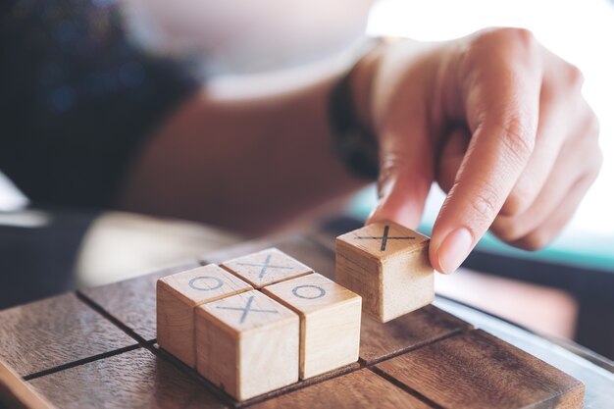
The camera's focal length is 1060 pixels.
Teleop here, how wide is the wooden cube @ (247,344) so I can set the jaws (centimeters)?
2.6
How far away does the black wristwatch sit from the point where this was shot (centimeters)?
46.7
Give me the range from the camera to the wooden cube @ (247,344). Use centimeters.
26.8
